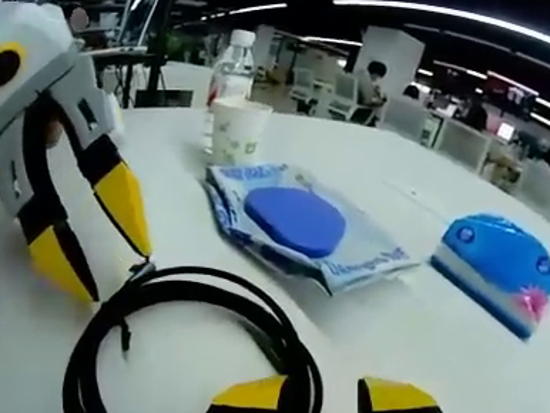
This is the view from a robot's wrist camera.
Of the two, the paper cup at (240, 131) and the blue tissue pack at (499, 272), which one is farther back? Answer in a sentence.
Between the paper cup at (240, 131) and the blue tissue pack at (499, 272), the more distant from the lens is the paper cup.
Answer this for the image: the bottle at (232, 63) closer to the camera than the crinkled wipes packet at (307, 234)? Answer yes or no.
no
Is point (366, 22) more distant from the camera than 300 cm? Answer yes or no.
yes
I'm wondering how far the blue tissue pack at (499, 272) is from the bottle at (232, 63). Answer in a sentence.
Measured point to point, the bottle at (232, 63) and the blue tissue pack at (499, 272) are 39.5 cm apart.
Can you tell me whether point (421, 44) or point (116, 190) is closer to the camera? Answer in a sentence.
In the comparison between point (421, 44) and point (116, 190), the closer to the camera is point (116, 190).
